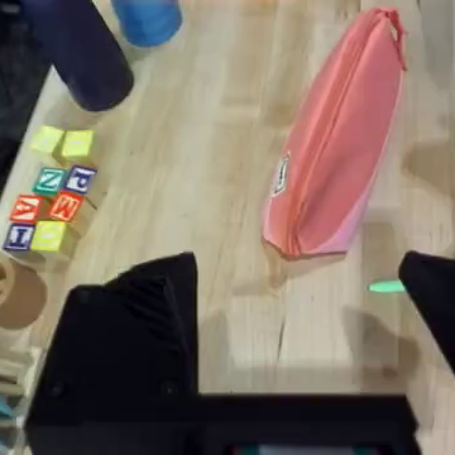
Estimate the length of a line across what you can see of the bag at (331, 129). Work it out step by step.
True size ≈ 7.9 cm
Edge pixels: (296, 118), (383, 147)
Size in pixels = √((383 − 296)² + (147 − 118)²) = 92 px
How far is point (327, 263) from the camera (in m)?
0.397
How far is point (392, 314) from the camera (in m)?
0.370
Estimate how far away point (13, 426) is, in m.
0.379
